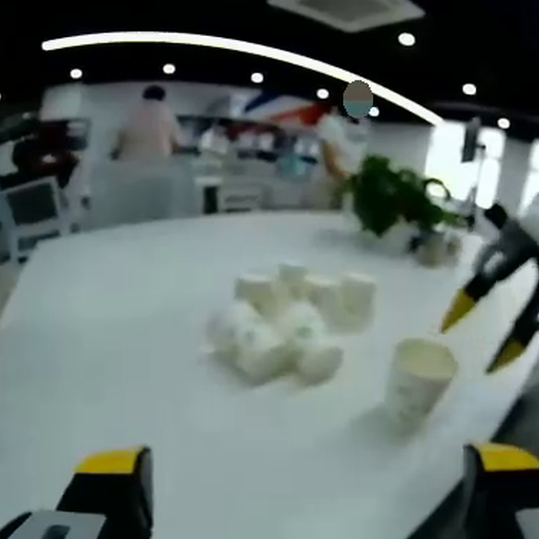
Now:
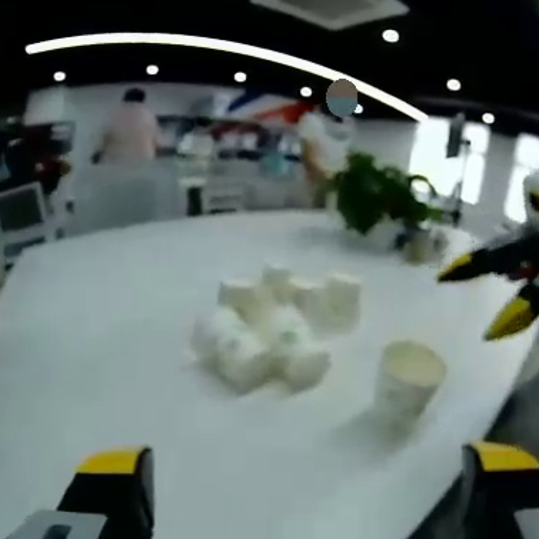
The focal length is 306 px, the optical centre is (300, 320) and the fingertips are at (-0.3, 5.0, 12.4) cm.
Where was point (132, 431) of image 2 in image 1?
[143, 423]
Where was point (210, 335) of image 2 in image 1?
[226, 328]
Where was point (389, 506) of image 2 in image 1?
[393, 504]
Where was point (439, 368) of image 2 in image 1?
[451, 365]
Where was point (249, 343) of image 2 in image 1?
[265, 337]
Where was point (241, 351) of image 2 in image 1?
[257, 344]
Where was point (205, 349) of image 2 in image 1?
[220, 342]
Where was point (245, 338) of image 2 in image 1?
[261, 331]
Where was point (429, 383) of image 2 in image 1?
[442, 379]
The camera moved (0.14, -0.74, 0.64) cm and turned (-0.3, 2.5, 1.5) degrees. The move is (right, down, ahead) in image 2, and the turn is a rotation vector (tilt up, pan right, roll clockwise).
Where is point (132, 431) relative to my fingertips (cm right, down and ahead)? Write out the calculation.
In image 1: (143, 423)
Lens distortion: too large to triangulate
Estimated depth: about 26.0 cm
Right of the camera: about -17.0 cm
Down from the camera: about 11.2 cm
Offset = (right, down, depth) - fingertips = (-17.0, 11.2, 26.0) - (-0.3, 5.0, 12.4) = (-16.7, 6.2, 13.6) cm
Would the fingertips close on that exact spot? no
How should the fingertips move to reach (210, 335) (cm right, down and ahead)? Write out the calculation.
In image 1: (226, 328)
Lens distortion: small
With the camera's turn undone = (226, 328) rotated by (0.3, -2.5, -1.5) degrees = (212, 329)
Parallax in y = 329 - 335 = -6 px, too small to triangulate
Estimated depth: about 33.9 cm
Right of the camera: about -10.2 cm
Down from the camera: about 1.7 cm
Offset = (right, down, depth) - fingertips = (-10.2, 1.7, 33.9) - (-0.3, 5.0, 12.4) = (-9.9, -3.3, 21.5) cm
Would the fingertips close on that exact spot? no
